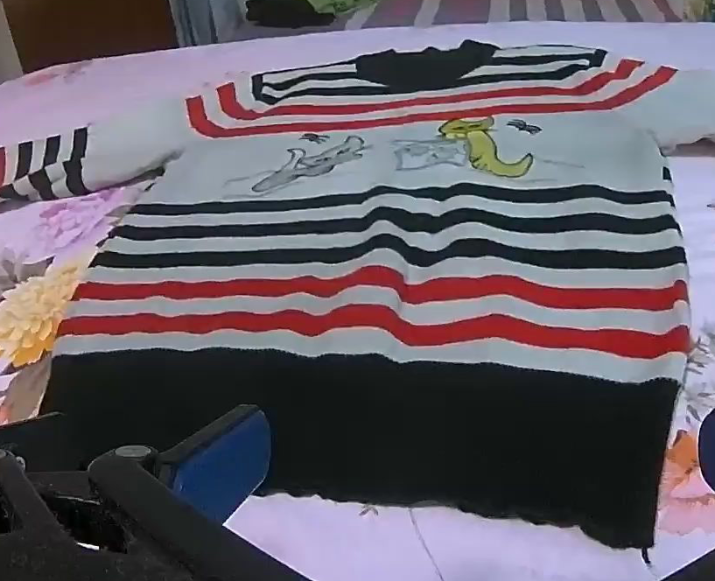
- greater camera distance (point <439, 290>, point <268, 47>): Point <268, 47>
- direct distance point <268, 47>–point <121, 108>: 220 mm
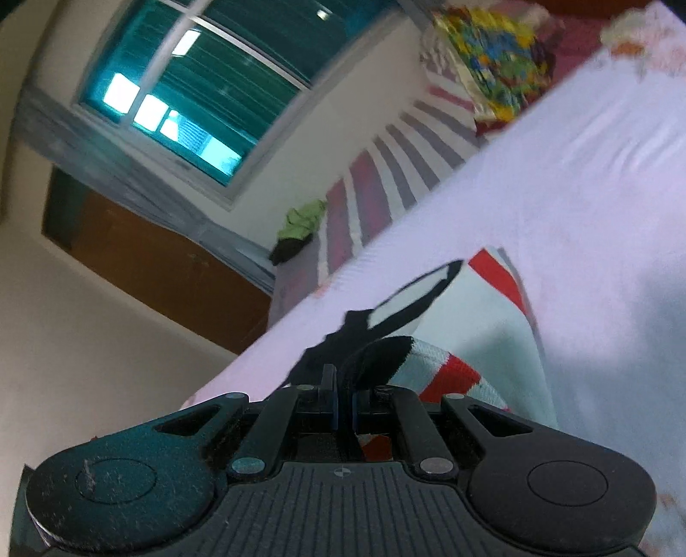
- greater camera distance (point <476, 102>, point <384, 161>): Point <384, 161>
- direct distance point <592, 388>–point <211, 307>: 2499 mm
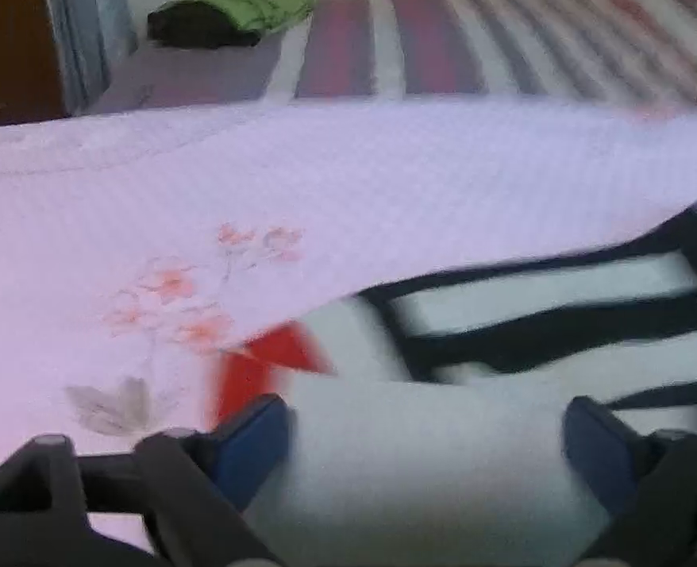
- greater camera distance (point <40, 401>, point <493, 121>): Point <493, 121>
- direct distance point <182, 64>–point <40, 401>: 1111 mm
